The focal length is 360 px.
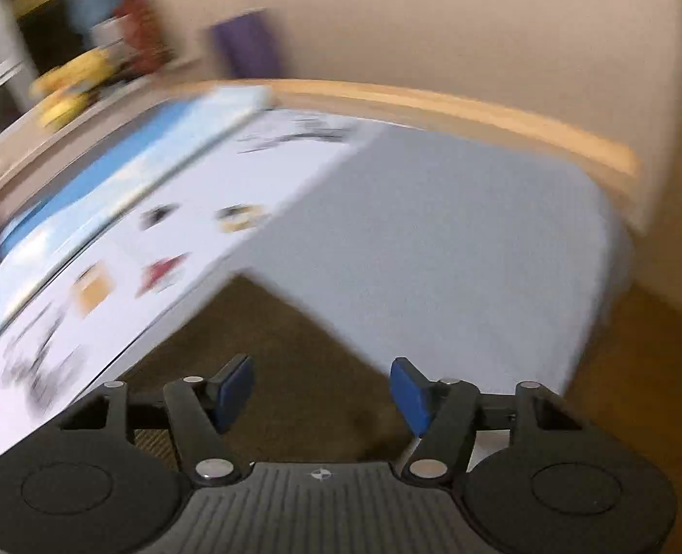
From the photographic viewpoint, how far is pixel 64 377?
0.352 metres

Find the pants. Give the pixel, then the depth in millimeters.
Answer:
(288,355), 303 millimeters

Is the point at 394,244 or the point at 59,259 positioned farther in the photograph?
the point at 59,259

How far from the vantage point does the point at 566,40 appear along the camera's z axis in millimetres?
603

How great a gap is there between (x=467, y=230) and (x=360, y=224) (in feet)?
0.401

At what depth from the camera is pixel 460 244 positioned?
0.361 meters

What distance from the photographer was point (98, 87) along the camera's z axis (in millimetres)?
1088

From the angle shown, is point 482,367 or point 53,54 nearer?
point 482,367

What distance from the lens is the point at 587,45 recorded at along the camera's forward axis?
572mm

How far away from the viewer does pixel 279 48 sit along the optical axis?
1.181 metres

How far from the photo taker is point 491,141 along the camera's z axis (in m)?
0.485

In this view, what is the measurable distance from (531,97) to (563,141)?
0.542m

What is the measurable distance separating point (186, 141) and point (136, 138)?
37.4cm

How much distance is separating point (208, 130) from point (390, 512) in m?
0.850

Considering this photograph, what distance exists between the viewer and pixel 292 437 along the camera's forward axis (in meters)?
0.254

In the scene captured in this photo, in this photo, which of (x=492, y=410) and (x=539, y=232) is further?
(x=539, y=232)

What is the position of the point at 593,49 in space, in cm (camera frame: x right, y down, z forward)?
(60.2, -53.0, 56.9)

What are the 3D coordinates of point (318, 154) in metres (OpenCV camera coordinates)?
(-0.035, -0.195, 0.557)
